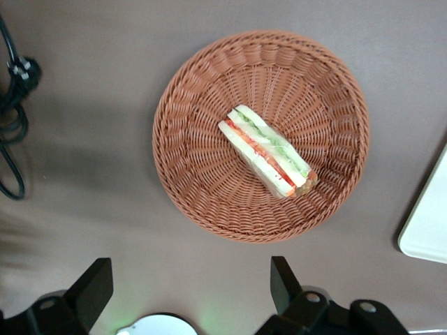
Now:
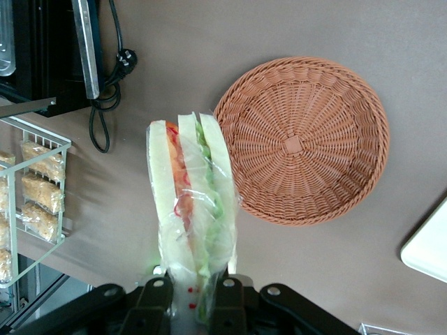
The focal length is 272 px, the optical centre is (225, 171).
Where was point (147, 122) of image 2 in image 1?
[72, 150]
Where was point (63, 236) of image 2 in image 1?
out of view
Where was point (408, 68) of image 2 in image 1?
[368, 33]
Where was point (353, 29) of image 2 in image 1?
out of view
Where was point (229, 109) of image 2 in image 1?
[173, 112]
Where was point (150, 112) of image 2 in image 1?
[73, 138]
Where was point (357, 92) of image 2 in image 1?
[322, 65]
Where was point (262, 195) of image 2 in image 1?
[233, 211]
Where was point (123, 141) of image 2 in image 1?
[43, 180]
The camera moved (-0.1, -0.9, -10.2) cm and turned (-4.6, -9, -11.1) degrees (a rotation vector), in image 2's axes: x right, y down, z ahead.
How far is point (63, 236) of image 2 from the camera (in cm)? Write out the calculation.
In image 1: out of view, so can't triangulate
Depth ≈ 74.5 cm
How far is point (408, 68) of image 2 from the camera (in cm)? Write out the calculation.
In image 1: (368, 33)
Lens distortion: small
Corrected for the turn = (368, 33) rotated by (4.6, 9, 11.1) degrees = (468, 26)
Disparity in x = 468 - 408 = 60 px
Pixels from centre = 468 - 225 = 243 px
Depth = (focal length · move right - pixels from centre · move ahead) / disparity = (272 · (-0.1) - 243 · (-10.2)) / 60 = (-27.2 - (-2478.6)) / 60 = 2451.4 / 60 = 40.9 cm
